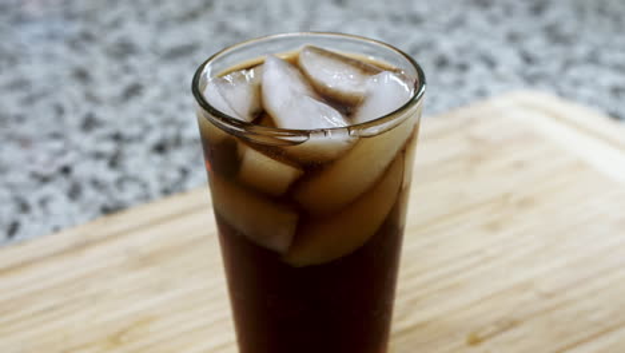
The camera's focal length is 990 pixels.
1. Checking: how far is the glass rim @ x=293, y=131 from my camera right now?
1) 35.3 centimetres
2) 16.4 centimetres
1
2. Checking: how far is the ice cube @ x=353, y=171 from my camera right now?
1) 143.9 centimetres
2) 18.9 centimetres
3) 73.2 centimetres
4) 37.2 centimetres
4
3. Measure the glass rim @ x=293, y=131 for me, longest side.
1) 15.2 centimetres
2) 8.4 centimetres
2
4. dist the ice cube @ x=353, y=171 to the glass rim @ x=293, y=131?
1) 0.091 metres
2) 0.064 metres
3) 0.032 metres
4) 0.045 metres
3
